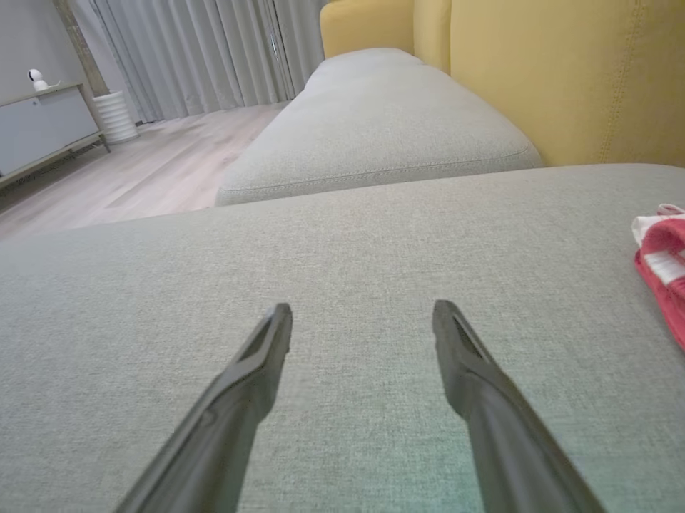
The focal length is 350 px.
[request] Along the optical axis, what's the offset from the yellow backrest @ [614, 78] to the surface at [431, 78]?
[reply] Roughly 57.1cm
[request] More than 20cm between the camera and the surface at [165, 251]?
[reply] Yes
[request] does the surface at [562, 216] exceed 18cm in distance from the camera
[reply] Yes
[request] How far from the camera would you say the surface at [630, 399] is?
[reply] Roughly 14.0cm
